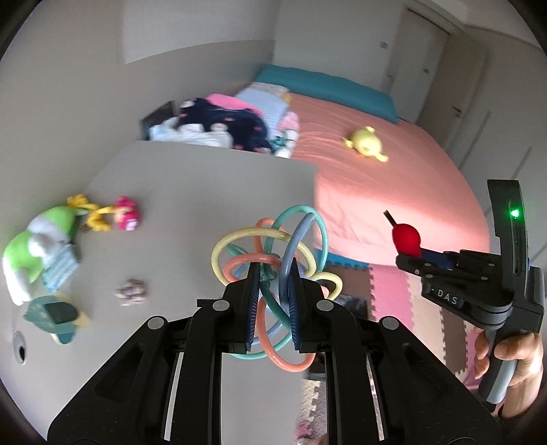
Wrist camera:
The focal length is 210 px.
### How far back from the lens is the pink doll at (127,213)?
about 26.5 centimeters

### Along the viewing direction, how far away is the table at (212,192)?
about 36.0 centimeters

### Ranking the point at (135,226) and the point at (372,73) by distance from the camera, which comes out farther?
the point at (372,73)

